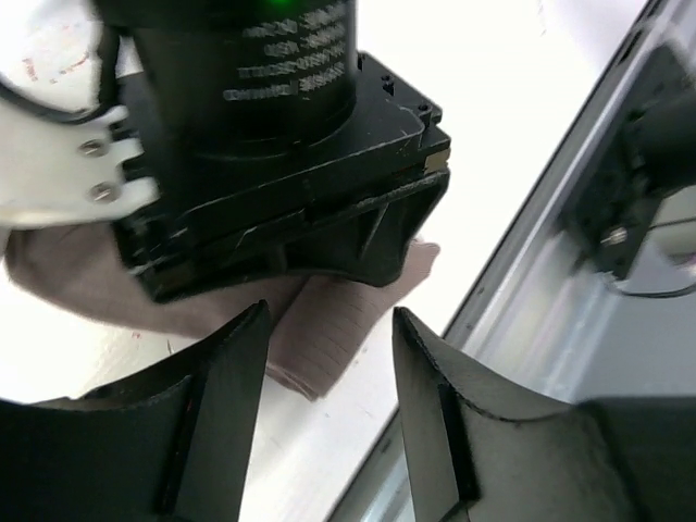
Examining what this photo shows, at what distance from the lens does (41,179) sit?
93 mm

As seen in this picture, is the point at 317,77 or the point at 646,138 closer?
the point at 317,77

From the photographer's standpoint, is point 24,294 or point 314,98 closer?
point 314,98

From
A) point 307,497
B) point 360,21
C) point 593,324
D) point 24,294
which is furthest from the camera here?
point 593,324

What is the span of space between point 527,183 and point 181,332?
22.6cm

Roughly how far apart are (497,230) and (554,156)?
77 millimetres

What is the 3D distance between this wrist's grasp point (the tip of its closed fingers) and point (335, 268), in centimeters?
2.0

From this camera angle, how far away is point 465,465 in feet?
0.20

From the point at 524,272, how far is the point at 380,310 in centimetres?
11.8

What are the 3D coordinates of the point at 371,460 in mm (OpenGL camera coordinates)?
(13, -101, -217)

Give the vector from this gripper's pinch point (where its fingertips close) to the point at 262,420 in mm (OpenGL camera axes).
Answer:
(-33, -54, -46)

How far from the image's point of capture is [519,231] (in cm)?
26.9

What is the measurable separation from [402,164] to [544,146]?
21.1 centimetres

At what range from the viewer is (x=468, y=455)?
0.193 feet

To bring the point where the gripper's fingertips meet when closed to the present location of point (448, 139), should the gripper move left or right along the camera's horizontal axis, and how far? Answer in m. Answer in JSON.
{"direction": "right", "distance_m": 0.035}

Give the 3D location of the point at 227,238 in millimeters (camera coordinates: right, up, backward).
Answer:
(-30, 6, -107)

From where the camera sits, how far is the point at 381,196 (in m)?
0.13

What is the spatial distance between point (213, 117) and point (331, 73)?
2.9 cm

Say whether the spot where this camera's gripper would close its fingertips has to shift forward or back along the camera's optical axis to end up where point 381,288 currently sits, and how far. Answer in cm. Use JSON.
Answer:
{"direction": "forward", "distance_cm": 4.9}

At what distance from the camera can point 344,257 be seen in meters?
0.16

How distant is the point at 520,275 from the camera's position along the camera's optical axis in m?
0.27

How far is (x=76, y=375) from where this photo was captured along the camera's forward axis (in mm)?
167

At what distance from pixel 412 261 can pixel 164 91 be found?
0.14 m

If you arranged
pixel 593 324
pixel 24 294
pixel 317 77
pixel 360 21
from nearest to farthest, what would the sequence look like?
pixel 317 77
pixel 24 294
pixel 360 21
pixel 593 324

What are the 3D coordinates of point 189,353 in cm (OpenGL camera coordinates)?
(-3.6, -2.1, -9.7)

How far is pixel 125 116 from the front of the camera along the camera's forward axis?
11.5cm

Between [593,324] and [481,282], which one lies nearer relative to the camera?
[481,282]
